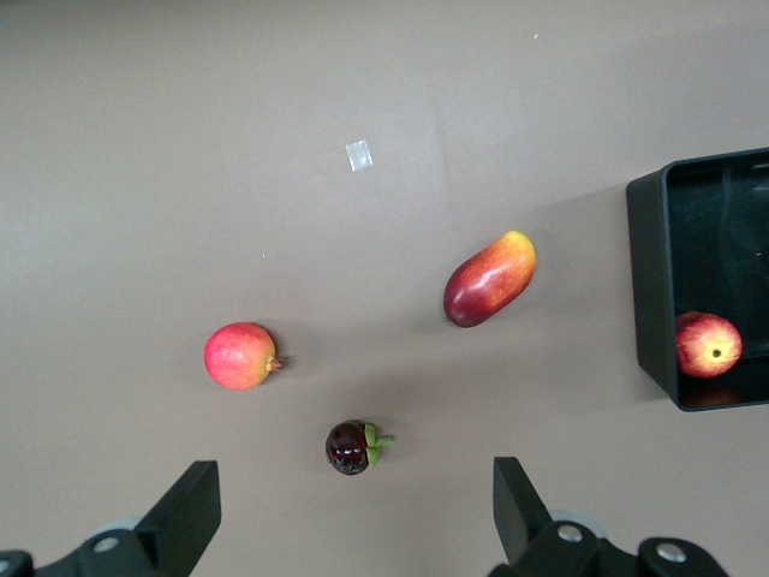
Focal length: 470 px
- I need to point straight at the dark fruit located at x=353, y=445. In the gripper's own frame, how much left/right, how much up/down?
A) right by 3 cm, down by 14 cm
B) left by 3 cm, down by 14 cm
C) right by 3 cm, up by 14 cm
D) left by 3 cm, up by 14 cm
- B) left by 3 cm, down by 14 cm
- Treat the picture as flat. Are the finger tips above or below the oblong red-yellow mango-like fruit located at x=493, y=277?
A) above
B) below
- B) below
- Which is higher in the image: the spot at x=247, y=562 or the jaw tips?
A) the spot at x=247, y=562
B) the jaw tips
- B) the jaw tips
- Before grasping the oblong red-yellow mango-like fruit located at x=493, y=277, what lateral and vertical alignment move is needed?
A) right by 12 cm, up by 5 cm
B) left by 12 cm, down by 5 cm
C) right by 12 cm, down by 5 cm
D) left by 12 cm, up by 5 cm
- A) right by 12 cm, up by 5 cm
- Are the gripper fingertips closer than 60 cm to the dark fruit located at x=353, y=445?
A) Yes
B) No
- A) Yes
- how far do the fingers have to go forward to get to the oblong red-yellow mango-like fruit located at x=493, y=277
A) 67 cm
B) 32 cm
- B) 32 cm
